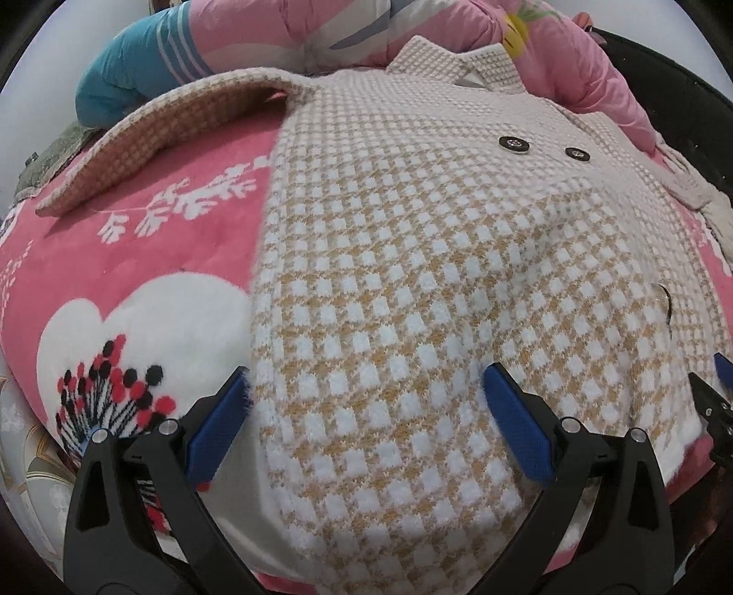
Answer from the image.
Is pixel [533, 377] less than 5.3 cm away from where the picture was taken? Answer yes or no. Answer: no
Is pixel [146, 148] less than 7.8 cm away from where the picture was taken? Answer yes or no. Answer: no
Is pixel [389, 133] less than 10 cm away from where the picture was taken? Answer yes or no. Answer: no
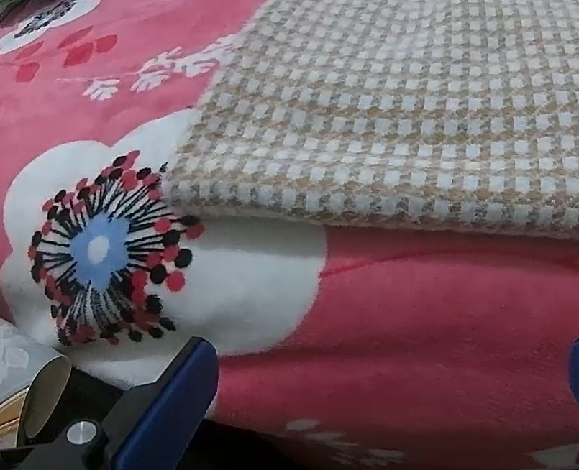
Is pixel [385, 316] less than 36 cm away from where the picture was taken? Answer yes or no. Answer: yes
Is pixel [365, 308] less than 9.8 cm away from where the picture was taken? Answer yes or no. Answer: no
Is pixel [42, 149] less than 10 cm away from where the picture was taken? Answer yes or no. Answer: no
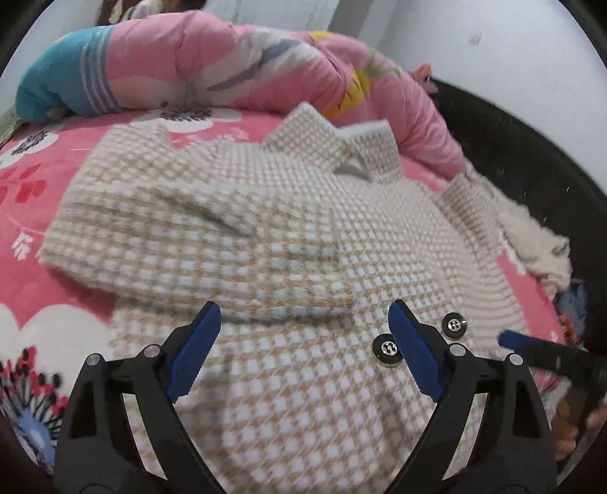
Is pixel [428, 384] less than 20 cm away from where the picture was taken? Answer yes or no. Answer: yes
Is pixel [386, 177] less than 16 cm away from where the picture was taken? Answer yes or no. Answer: no
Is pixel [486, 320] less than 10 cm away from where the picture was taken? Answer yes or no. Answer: no
